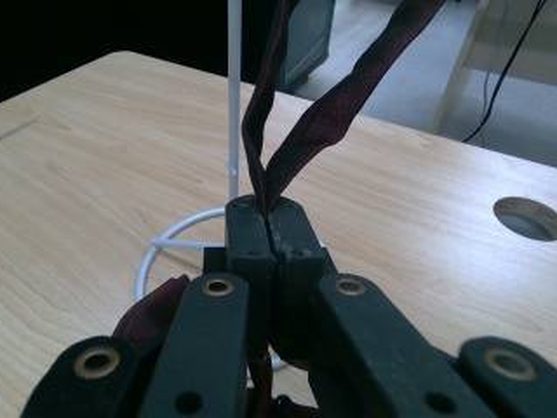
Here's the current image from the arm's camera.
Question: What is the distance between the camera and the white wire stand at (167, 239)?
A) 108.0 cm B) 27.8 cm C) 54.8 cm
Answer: B) 27.8 cm

